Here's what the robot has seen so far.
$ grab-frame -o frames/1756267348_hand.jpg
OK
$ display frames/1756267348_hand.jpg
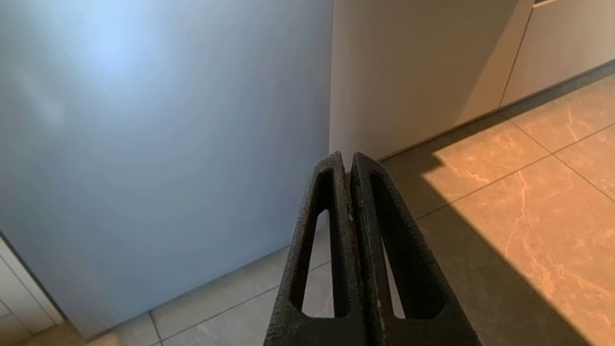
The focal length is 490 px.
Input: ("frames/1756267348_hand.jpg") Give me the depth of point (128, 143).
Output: It's about 784 millimetres away.
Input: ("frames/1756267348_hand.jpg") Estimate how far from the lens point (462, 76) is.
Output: Approximately 1241 millimetres.
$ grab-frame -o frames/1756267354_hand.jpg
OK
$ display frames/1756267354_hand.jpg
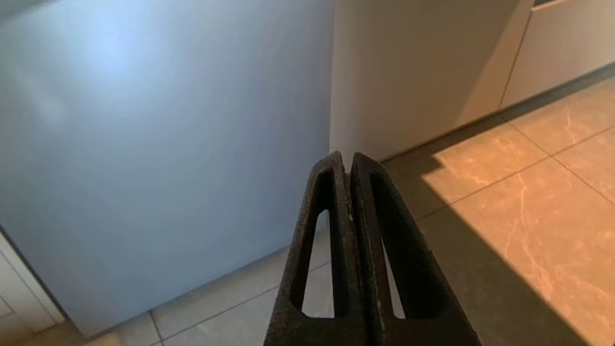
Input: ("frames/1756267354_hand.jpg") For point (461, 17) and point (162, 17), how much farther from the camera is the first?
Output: Point (461, 17) is farther by 412 millimetres.
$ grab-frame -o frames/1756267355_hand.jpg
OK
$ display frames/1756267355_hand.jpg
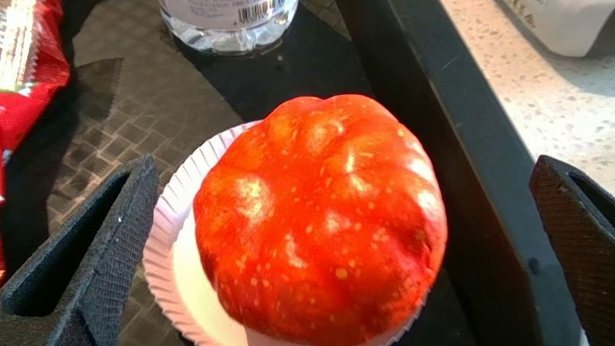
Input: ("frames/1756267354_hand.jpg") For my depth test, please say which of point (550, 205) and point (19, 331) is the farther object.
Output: Point (550, 205) is farther.
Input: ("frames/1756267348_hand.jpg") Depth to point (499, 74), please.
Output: Close to 1319 millimetres.
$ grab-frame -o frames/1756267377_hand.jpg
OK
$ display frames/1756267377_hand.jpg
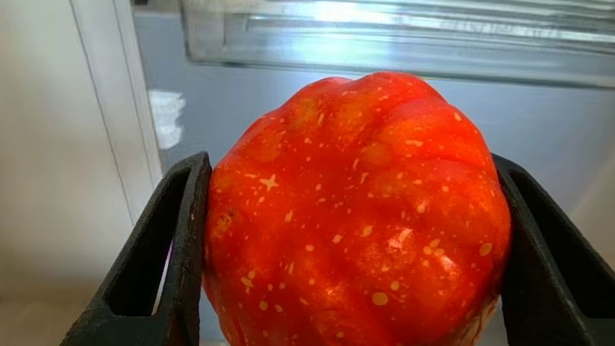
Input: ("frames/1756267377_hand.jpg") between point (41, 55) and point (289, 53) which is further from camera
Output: Point (41, 55), I'd say.
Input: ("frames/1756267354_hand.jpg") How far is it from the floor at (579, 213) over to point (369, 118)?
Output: Close to 617 millimetres.
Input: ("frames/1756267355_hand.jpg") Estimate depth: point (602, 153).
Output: It's 227 millimetres away.
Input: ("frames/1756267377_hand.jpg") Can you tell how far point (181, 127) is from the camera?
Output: I'd estimate 619 millimetres.
